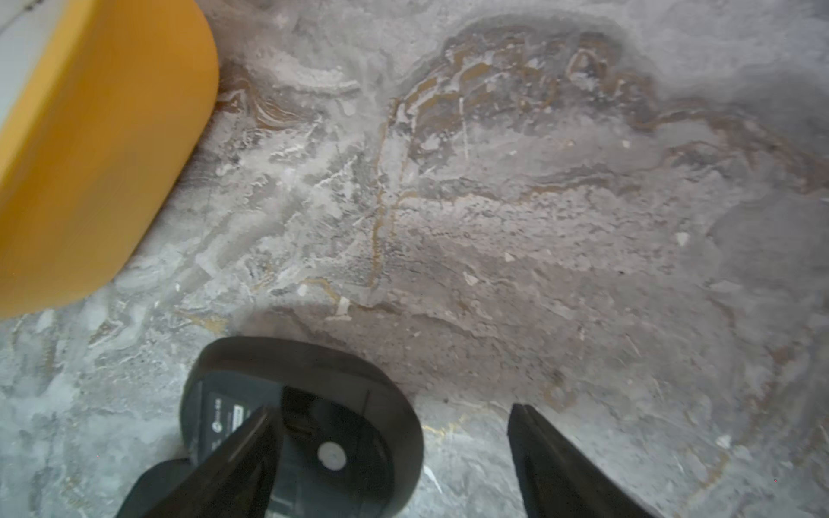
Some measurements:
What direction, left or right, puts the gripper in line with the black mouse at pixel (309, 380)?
left
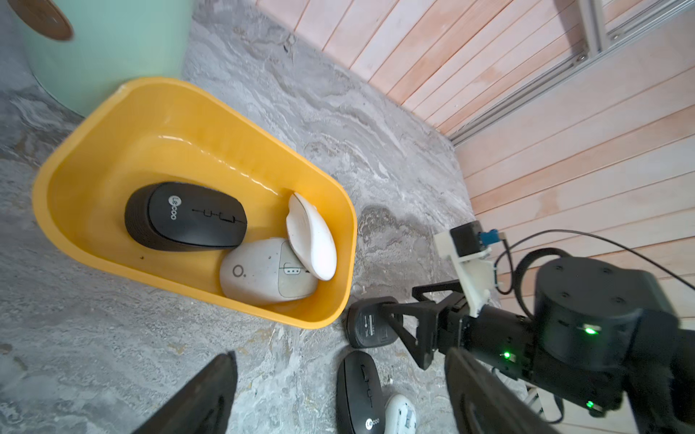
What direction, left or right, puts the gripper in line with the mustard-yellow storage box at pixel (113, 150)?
left
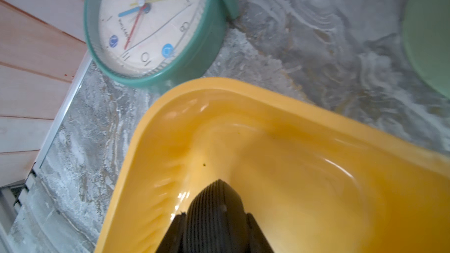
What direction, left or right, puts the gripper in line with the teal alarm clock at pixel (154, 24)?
left
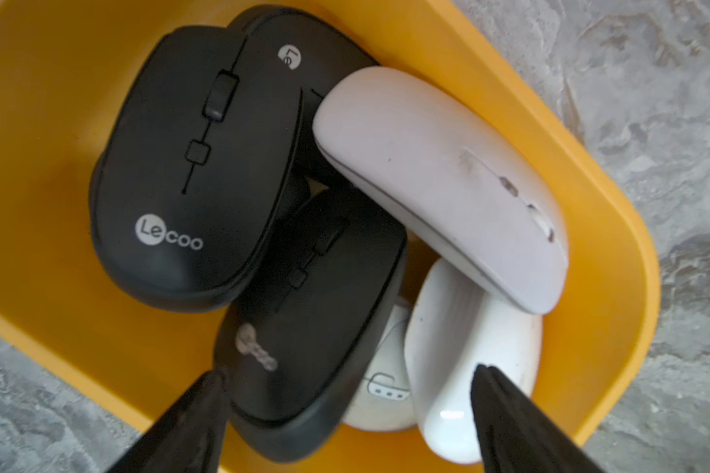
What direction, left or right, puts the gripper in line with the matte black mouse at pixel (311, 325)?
left
